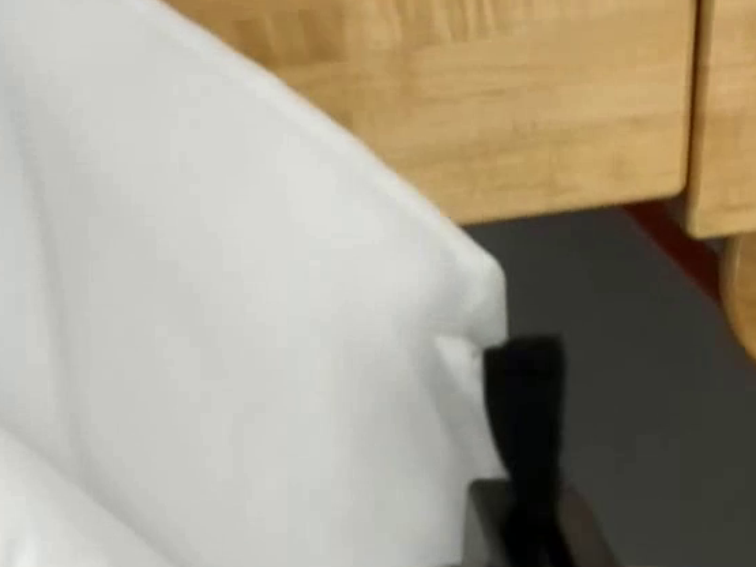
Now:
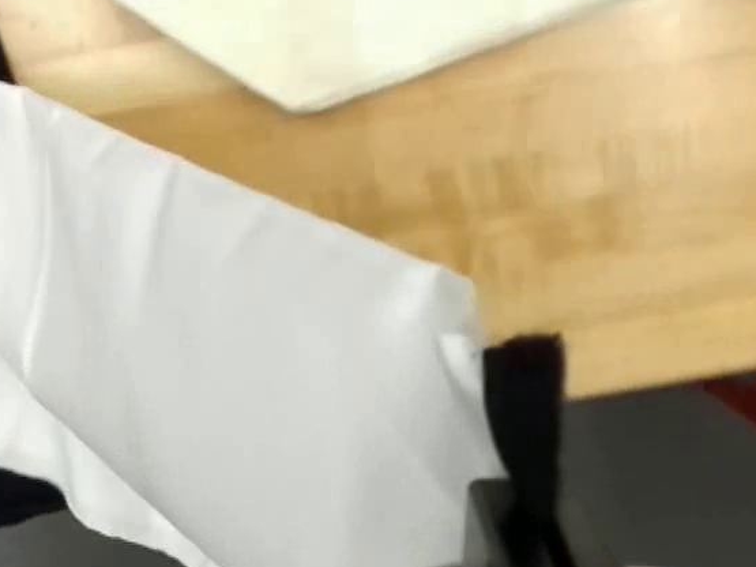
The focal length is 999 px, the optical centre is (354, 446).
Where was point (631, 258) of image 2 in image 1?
[431, 109]
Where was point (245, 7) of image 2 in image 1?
out of view
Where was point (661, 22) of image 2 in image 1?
out of view
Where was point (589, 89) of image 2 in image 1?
out of view
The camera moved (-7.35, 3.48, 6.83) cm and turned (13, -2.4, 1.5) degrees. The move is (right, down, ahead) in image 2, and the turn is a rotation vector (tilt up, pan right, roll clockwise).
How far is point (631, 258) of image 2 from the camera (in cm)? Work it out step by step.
Same point in image 1: (431, 109)
Lens distortion: small
With the camera's turn undone = (431, 109) rotated by (-13, 2.4, -1.5) degrees = (463, 344)
Parallax in x = 463 - 631 = -168 px
Pixels from centre = 463 - 354 = 109 px
Depth = (focal length × move right - pixels from centre × move ahead) / parallax = (999 × (-7.35) - 109 × 6.83) / (-168) = (-7342.65 - 744.47) / (-168) = -8087.12 / (-168) = 48.1 cm
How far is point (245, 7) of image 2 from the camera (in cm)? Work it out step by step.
Same point in image 1: out of view, so can't triangulate
Depth by eye ≈ 43.9 cm
